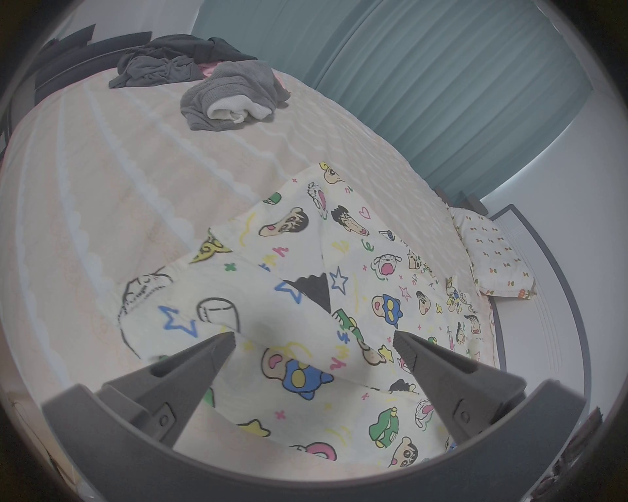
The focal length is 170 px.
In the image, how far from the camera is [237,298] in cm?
9.0

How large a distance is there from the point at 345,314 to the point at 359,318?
22 millimetres

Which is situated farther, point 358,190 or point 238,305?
point 358,190

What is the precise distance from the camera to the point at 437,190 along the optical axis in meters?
1.235

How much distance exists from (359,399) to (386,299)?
0.408ft

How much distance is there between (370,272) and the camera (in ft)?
0.684

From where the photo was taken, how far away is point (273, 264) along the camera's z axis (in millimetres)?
125

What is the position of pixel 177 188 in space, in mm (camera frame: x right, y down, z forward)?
(-133, -62, 134)

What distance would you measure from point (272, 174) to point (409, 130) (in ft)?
4.609

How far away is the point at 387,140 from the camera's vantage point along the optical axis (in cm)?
113.9

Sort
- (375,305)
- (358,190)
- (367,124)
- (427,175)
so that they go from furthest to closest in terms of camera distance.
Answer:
(427,175) > (367,124) > (358,190) > (375,305)

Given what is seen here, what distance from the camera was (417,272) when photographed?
270 millimetres

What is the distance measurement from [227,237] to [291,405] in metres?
0.138

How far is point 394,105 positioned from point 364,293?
57.13 inches

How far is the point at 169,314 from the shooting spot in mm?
76

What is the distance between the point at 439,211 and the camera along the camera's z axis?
72.1cm

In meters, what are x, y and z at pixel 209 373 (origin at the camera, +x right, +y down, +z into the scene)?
(-0.048, 0.056, 0.060)

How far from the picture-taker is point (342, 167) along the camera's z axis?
32.9cm

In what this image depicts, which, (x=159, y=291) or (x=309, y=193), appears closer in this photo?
(x=159, y=291)

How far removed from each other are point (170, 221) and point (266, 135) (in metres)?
0.225

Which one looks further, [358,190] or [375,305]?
[358,190]

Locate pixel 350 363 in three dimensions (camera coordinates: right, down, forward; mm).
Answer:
(26, 79, 104)

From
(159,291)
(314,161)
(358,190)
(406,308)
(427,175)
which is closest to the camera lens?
(159,291)
